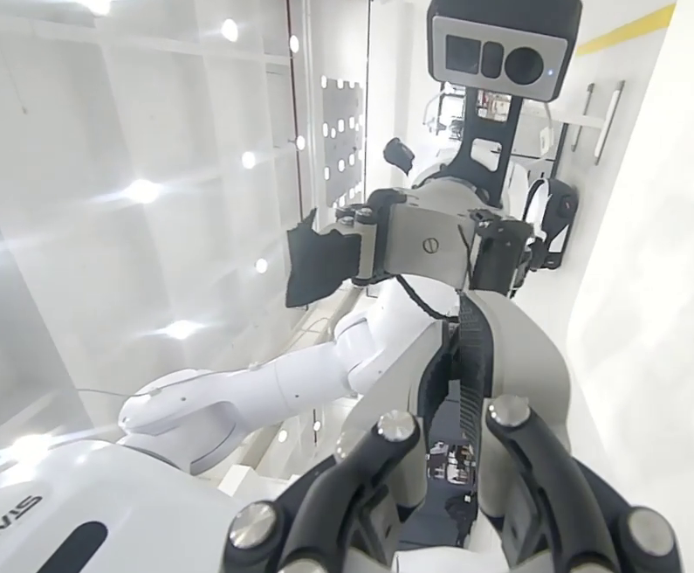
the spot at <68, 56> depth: 175.8 inches
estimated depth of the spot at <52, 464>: 17.1 inches
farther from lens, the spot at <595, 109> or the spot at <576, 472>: the spot at <595, 109>
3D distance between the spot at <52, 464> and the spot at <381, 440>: 18.3 inches
